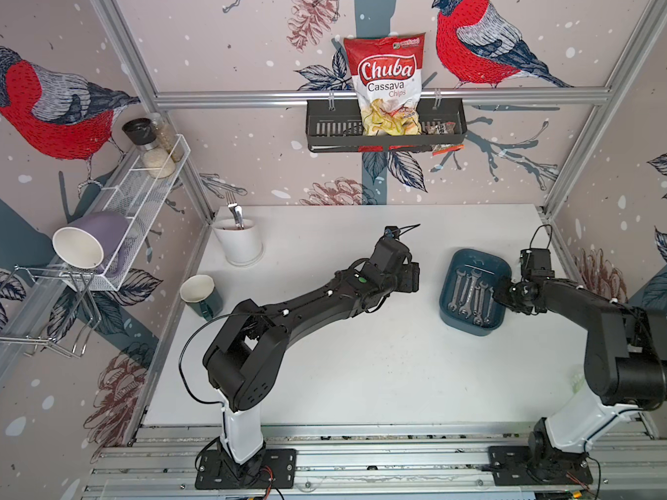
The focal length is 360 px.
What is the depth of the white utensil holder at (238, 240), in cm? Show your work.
Physical size ≈ 14.2 cm
Opposite edges: (232, 218), (245, 263)
Size in pixels = √((245 − 232)² + (263 − 218)²) = 47 px
Distance from the camera = focal length × physical size ÷ size in pixels = 360 × 14.2 ÷ 47 = 108.8 cm
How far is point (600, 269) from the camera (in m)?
1.027
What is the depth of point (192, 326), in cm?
96.3
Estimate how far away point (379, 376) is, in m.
0.882
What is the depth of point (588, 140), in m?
1.034
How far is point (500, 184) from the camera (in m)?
1.226
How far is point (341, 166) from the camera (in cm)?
116.9
